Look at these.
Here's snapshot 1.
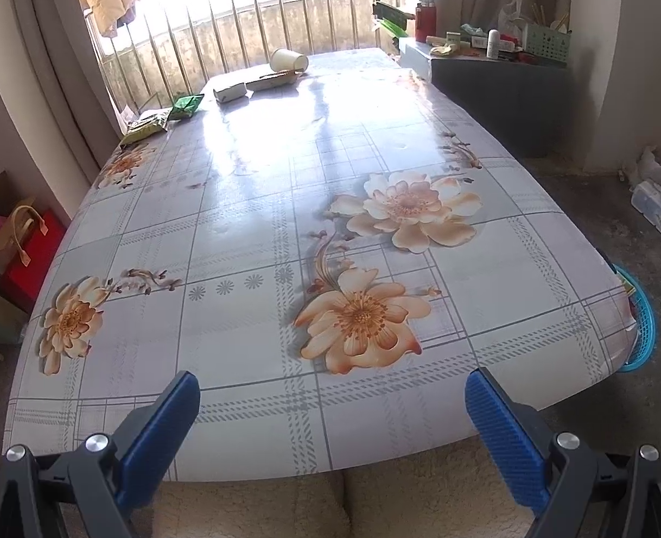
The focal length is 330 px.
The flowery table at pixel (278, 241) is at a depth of 11 in.
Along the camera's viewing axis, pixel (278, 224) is 12 in out.
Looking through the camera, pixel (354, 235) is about 11 in away.
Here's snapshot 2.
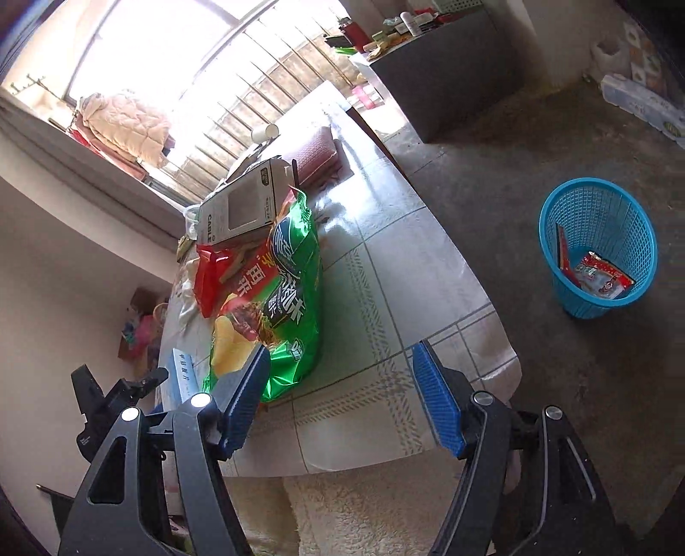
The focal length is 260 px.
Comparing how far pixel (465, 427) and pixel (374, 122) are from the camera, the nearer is pixel (465, 427).
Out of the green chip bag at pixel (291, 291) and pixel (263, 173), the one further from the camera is pixel (263, 173).
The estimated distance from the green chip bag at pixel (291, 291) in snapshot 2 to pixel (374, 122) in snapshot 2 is 55 in.
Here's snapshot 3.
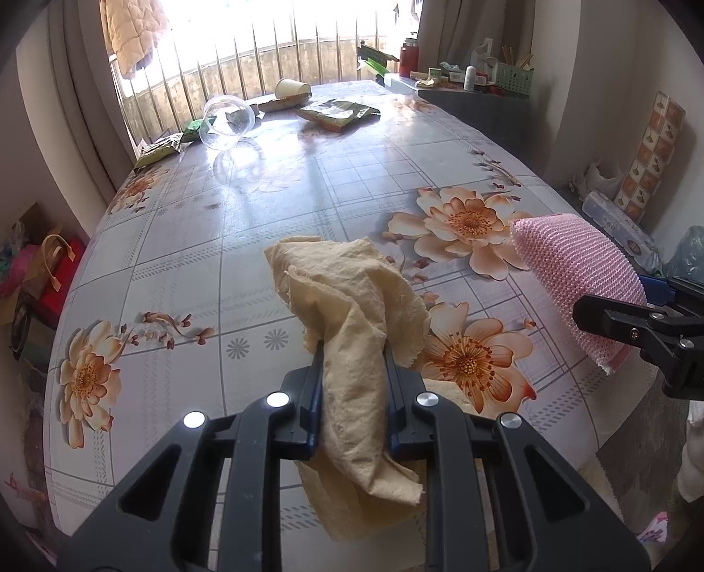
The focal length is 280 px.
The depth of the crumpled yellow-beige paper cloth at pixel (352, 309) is 4 in.
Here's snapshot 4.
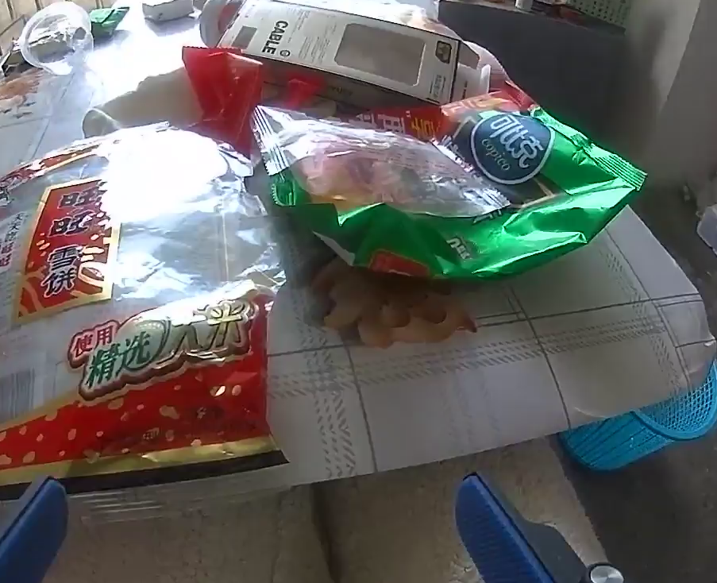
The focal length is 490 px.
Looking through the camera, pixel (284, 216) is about 11 in away.
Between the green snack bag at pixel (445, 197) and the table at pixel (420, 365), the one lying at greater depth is the green snack bag.
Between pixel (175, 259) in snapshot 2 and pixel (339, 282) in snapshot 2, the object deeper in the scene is pixel (175, 259) in snapshot 2.
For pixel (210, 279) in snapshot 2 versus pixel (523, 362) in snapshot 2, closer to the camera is pixel (210, 279) in snapshot 2.
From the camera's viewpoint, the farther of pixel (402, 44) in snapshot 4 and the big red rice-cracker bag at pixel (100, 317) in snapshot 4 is pixel (402, 44) in snapshot 4.
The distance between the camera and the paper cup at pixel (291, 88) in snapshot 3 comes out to 23 in.
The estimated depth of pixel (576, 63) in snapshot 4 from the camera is 43 in.
